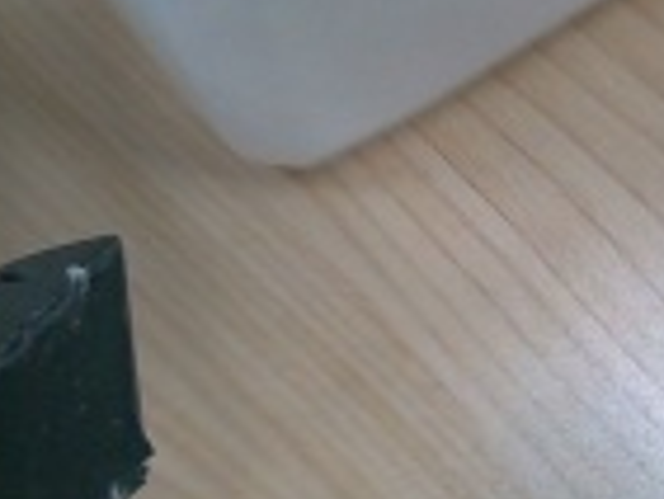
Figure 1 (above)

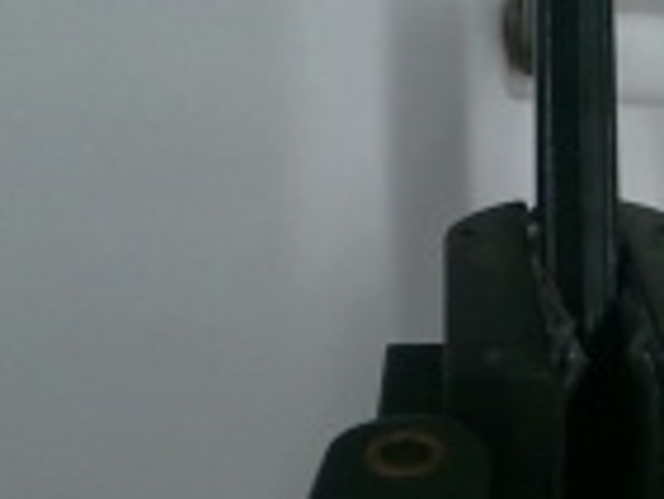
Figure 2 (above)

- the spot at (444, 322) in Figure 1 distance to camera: 159 mm
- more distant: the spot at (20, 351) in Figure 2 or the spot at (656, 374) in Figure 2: The spot at (20, 351) in Figure 2
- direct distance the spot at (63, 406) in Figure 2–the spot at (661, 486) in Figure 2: 75 mm
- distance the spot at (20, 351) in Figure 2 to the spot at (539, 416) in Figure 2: 73 mm
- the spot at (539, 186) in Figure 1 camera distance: 165 mm
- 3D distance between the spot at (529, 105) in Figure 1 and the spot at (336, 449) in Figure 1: 66 mm
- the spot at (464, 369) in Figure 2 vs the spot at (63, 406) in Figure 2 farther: The spot at (63, 406) in Figure 2
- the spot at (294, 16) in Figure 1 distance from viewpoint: 133 mm
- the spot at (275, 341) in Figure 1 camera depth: 162 mm
